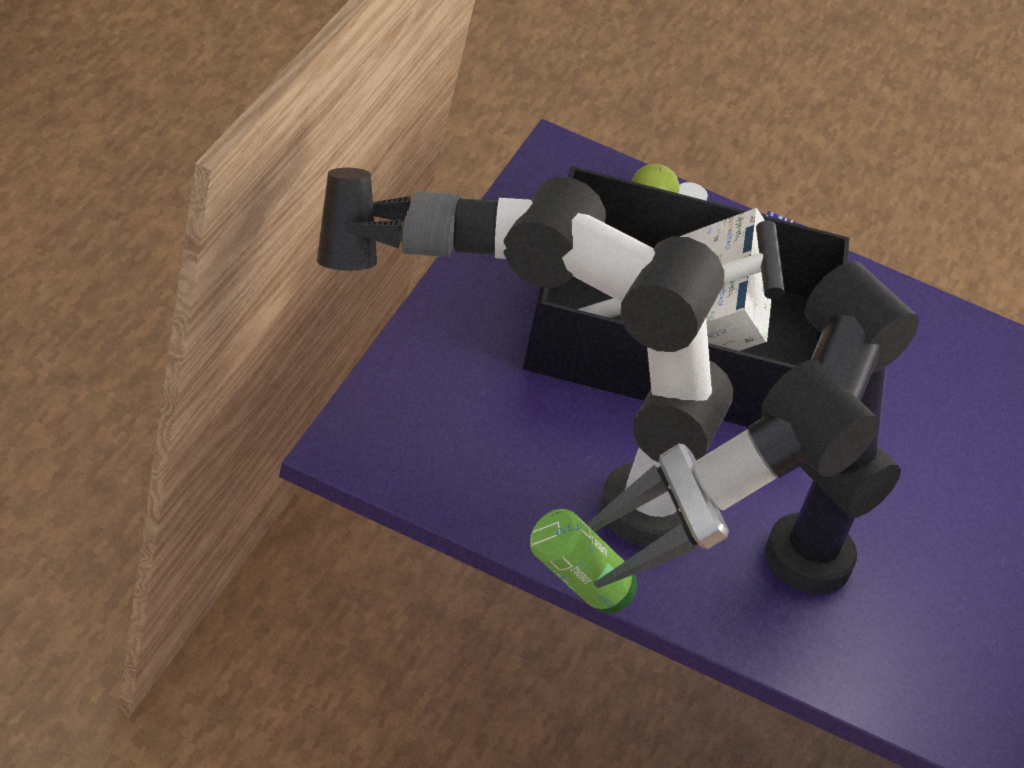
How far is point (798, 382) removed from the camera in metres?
2.504

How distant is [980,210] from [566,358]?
5.824 ft

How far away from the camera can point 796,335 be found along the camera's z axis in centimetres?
328.9

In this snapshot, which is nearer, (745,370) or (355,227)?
(355,227)

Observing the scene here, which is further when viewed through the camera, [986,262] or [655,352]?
[986,262]

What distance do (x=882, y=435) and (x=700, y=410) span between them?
46.8 cm

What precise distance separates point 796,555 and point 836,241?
21.49 inches

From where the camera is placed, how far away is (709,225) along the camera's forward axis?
10.692 feet

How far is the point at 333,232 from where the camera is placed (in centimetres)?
284.7

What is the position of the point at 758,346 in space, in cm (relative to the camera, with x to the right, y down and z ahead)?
(34.0, -5.2, 325.6)

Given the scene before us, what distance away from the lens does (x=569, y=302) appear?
3241 mm

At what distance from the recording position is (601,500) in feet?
9.721

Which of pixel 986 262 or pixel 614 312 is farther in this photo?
pixel 986 262

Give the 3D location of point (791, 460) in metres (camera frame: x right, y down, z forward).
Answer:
(0.297, 0.081, 2.511)

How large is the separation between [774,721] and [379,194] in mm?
998

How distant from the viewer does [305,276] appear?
3.233 meters

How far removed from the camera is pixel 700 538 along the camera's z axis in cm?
251.0

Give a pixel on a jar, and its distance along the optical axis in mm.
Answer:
(581, 560), 2532 mm
